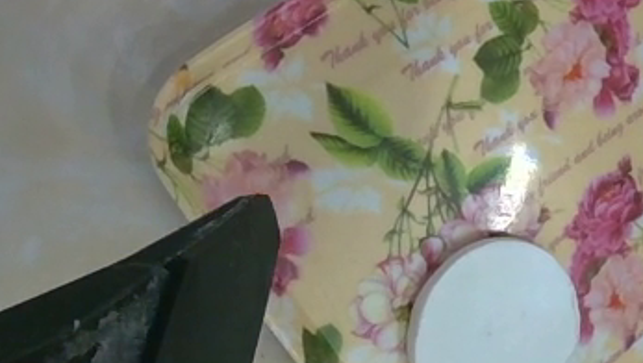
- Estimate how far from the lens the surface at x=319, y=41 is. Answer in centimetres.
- Looks like 24.6 centimetres.
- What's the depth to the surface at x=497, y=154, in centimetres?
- Somewhere near 26.7 centimetres.
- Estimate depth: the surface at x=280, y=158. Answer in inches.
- It's roughly 9.8 inches from the lens.
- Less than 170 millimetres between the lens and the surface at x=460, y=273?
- No.
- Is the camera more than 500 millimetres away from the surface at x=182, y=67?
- No.
